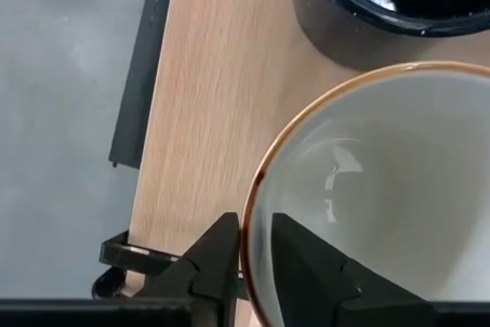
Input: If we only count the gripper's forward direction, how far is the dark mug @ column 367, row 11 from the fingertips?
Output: Around 1.1 inches.
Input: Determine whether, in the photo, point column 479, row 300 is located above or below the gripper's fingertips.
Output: Below.
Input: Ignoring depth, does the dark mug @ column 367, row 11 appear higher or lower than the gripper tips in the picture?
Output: Higher.
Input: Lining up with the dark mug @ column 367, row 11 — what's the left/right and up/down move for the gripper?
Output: Right 1.4 inches / up 2.6 inches.
